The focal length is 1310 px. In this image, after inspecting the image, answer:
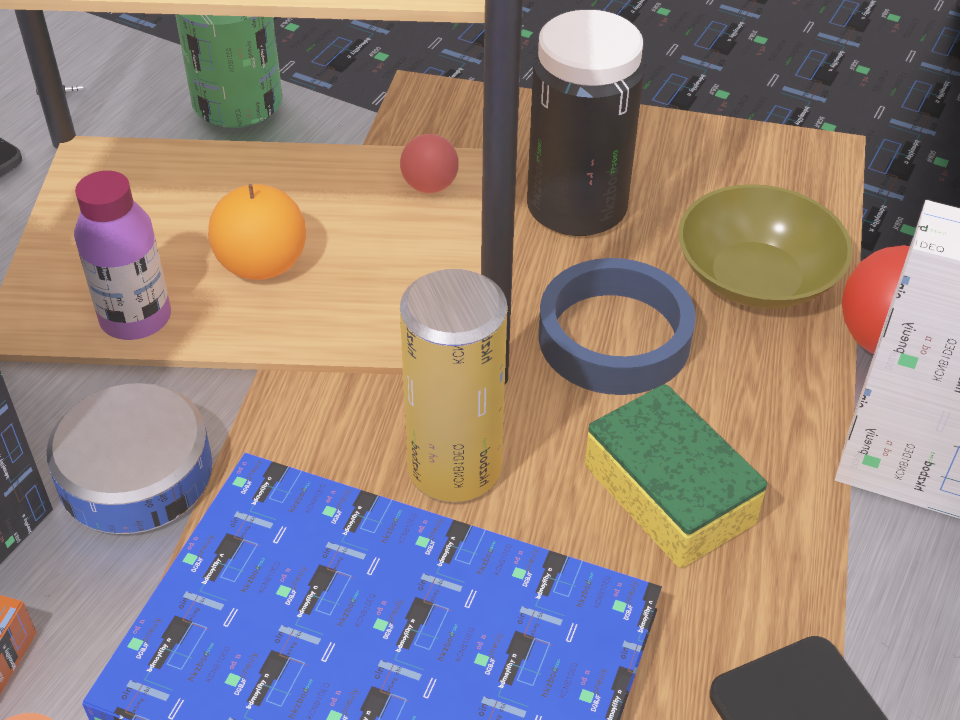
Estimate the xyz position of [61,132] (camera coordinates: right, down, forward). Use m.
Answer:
(-0.295, -0.160, 0.927)

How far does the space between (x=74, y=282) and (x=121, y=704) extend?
1.037 feet

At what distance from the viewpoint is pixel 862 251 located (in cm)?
202.1

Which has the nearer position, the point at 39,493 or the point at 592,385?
the point at 39,493

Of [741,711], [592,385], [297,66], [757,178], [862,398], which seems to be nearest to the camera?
[741,711]

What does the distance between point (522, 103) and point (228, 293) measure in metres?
0.285

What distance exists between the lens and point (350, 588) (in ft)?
2.177

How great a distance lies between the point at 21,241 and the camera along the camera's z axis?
2.828 feet

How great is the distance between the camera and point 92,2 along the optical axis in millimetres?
612

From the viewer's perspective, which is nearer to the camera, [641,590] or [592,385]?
[641,590]

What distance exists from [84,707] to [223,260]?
0.298 m

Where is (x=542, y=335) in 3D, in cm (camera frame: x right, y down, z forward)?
(3.8, -1.5, 79.7)

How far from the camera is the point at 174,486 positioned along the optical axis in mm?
697

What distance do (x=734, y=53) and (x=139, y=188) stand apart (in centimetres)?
169.3

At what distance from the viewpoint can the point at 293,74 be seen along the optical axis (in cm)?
232.3

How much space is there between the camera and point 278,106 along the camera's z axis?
0.964m

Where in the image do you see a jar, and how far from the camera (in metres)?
[584, 121], 0.804 metres

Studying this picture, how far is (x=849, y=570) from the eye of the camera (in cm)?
70.0
